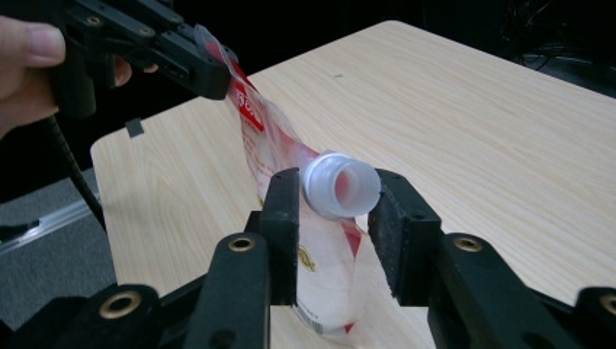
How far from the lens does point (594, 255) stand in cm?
26.3

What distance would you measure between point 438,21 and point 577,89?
117.8 centimetres

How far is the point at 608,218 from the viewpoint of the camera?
28.4 cm

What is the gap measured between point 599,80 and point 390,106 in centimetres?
157.3

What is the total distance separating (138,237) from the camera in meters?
0.331

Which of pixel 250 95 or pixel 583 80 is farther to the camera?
pixel 583 80

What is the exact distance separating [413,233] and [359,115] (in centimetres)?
36.9

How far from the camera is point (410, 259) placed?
7.6 cm

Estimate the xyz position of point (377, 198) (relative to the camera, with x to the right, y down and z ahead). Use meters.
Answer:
(0.020, 0.007, 0.088)

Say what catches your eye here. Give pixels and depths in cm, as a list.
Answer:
- spout (340, 186): 8.7 cm

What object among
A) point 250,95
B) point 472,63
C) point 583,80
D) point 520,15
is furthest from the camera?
point 520,15

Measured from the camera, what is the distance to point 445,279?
0.065m

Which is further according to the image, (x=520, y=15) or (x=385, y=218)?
(x=520, y=15)

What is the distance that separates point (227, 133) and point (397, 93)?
0.248 m

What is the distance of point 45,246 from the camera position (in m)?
1.133

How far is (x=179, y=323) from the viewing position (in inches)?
2.44

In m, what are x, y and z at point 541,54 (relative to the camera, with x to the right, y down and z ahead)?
(1.185, -0.610, 1.580)

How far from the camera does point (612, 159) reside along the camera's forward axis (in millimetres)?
330
